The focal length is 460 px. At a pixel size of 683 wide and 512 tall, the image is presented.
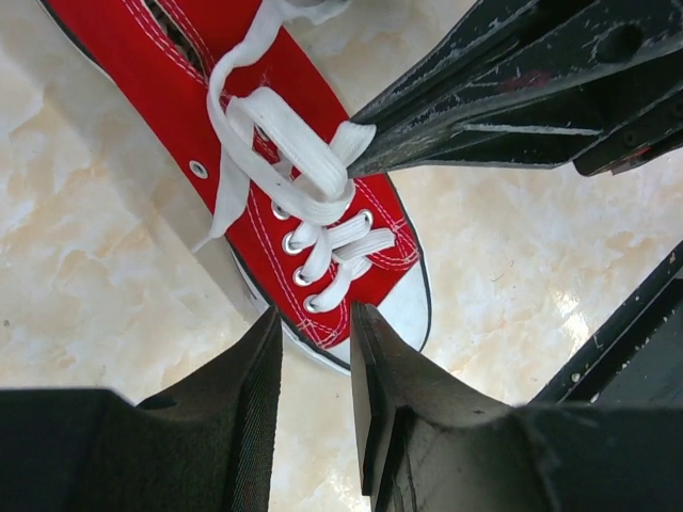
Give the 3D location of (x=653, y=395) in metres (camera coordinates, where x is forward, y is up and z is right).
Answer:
(0.376, -0.111, 0.249)

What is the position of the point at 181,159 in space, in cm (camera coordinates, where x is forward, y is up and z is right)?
(16.9, 3.6, -6.0)

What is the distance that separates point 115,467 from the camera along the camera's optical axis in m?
0.037

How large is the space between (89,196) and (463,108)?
162 millimetres

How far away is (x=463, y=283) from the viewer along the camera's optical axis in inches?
11.42

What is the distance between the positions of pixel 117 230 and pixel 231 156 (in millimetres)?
90

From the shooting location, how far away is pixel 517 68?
117 mm

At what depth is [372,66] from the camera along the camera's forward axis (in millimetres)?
249

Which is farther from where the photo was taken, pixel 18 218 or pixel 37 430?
pixel 18 218

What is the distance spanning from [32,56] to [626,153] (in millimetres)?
225

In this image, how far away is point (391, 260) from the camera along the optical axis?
8.65 inches

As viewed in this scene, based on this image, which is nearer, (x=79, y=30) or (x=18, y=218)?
(x=79, y=30)

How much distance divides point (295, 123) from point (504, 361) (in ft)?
0.796

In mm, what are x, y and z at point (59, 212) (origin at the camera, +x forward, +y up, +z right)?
(193, 19, -122)

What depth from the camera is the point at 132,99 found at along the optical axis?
0.158 metres

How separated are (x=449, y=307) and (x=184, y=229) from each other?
165 mm

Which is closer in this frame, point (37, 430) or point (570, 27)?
point (37, 430)

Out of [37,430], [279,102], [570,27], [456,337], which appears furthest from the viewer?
[456,337]

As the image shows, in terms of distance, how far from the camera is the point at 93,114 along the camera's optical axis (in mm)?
195

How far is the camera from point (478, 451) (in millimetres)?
43

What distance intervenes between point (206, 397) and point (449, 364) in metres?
0.238

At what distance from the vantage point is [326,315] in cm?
20.4

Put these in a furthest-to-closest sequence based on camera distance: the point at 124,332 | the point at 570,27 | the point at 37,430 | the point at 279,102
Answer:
the point at 124,332
the point at 279,102
the point at 570,27
the point at 37,430
